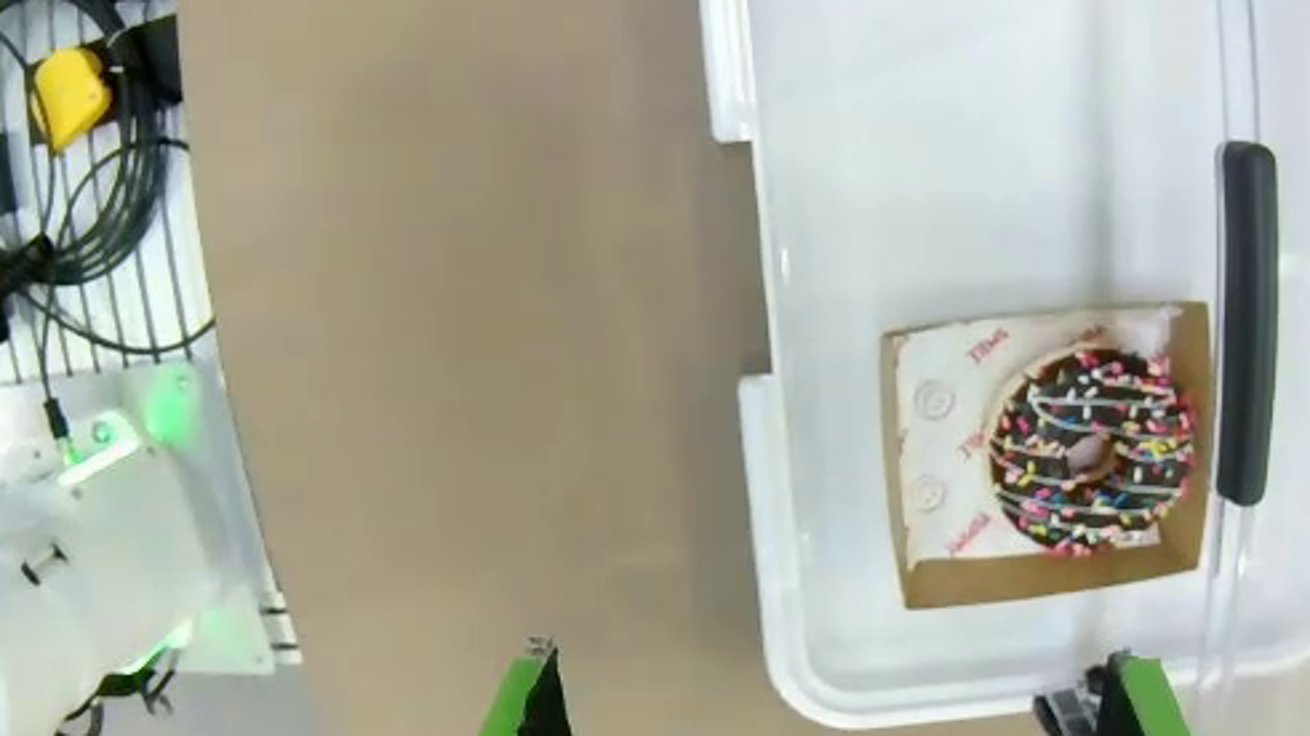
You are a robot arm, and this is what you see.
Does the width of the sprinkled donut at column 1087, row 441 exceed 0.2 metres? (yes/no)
No.
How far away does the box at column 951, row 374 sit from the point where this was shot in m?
0.41
